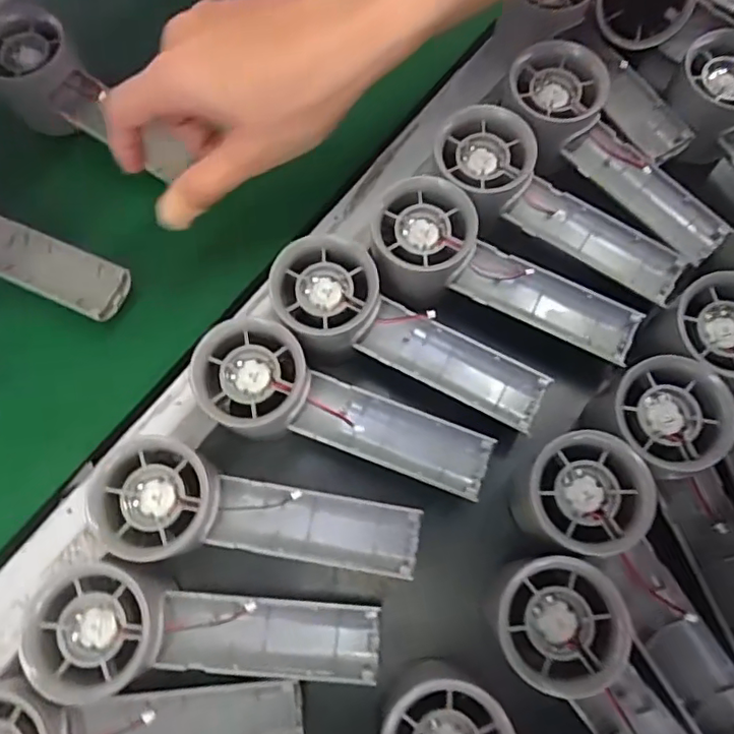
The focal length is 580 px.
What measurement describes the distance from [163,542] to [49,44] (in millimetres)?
323

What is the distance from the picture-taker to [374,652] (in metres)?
0.284

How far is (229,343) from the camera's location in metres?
0.305

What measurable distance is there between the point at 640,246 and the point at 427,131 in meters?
0.159

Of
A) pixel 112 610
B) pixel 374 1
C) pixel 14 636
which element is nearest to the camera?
pixel 374 1

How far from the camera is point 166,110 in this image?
26.7cm

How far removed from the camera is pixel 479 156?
34.1 centimetres

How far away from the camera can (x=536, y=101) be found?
0.354 meters

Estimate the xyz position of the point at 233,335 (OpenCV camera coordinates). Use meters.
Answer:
(-0.070, -0.016, 0.306)

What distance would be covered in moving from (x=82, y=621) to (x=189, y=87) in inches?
9.66

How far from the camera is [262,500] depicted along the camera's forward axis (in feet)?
0.998

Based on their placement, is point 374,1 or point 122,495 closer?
point 374,1

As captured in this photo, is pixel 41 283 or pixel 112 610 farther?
pixel 41 283

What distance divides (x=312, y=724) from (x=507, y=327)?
238 mm

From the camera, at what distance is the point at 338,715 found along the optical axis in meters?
0.300

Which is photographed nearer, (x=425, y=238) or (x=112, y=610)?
(x=112, y=610)

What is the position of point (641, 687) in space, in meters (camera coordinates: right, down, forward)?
(0.129, 0.151, 0.274)

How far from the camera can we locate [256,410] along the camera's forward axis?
0.297 metres

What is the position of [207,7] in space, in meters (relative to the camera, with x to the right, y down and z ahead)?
(-0.070, -0.158, 0.257)

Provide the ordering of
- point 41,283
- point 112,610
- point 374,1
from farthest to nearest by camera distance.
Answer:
point 41,283 → point 112,610 → point 374,1

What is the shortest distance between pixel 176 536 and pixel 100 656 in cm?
6.1

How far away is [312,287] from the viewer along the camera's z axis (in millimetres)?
318

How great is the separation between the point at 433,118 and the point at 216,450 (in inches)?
10.48
